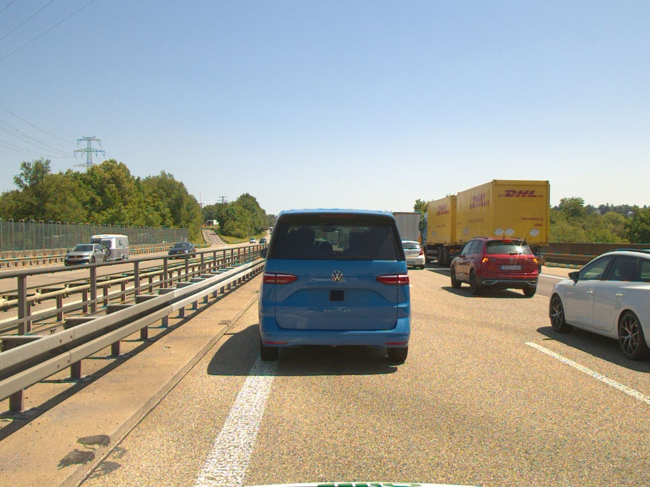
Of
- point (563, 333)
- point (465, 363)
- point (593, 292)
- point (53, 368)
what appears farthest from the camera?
point (563, 333)

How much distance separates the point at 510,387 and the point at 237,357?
3447 millimetres

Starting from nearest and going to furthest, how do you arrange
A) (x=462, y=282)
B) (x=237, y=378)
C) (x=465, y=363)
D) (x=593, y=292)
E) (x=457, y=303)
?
(x=237, y=378), (x=465, y=363), (x=593, y=292), (x=457, y=303), (x=462, y=282)

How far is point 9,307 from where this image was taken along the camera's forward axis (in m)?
10.6

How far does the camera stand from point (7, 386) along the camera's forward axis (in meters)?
4.33

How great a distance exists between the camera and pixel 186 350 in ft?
28.2

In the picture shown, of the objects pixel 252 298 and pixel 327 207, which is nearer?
pixel 327 207

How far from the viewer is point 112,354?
8202 mm

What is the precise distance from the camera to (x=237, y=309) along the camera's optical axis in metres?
13.6

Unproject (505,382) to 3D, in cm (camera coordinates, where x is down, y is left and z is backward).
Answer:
(145, -199, -718)

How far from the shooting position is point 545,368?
7938 mm

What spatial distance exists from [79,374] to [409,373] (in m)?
3.61

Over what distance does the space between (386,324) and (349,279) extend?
0.68 metres

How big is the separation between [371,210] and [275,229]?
117 centimetres

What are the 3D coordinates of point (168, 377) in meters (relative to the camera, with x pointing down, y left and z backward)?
(1.34, 1.63, -6.91)

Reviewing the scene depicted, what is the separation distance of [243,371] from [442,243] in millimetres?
37322

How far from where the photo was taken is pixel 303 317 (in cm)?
768

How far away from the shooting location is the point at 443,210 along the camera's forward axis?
39544mm

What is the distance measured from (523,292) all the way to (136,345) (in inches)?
536

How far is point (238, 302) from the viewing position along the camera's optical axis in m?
15.0

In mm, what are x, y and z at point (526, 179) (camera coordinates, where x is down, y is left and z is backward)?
(-2658, -8789, -28460)

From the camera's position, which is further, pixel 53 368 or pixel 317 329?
pixel 317 329

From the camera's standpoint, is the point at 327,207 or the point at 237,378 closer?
the point at 237,378
